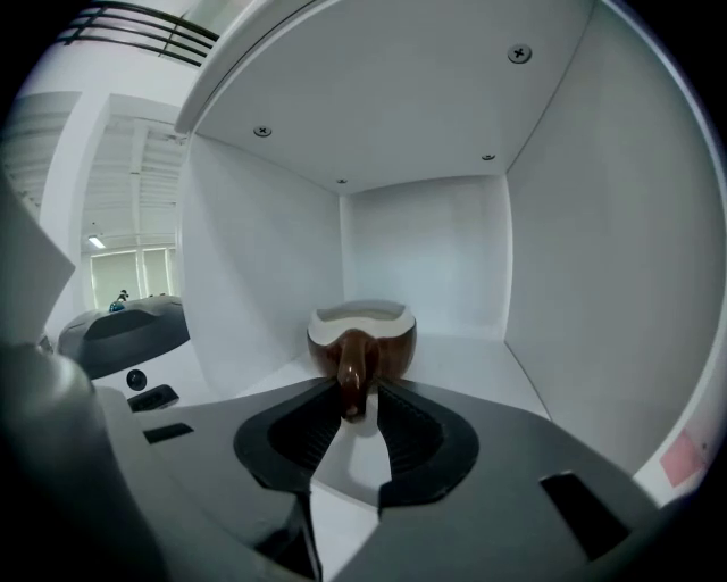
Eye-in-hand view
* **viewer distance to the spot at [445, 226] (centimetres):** 23.0
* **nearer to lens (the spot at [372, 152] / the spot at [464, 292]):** spot at [372, 152]
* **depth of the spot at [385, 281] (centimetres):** 28.5
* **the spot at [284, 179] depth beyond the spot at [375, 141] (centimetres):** 3.1
